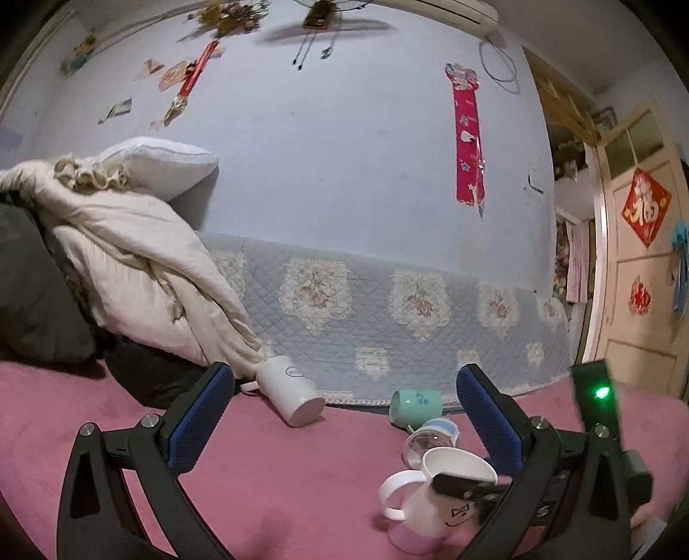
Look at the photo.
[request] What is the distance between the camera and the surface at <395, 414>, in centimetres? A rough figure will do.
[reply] 47 centimetres
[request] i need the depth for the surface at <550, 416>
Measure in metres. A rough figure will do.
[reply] 0.45 metres
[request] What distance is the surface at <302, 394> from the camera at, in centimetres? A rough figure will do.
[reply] 40 centimetres
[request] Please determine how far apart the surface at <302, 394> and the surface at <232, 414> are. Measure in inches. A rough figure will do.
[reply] 5 inches
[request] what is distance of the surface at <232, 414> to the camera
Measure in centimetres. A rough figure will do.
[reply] 38 centimetres
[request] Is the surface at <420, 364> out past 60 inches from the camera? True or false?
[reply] false
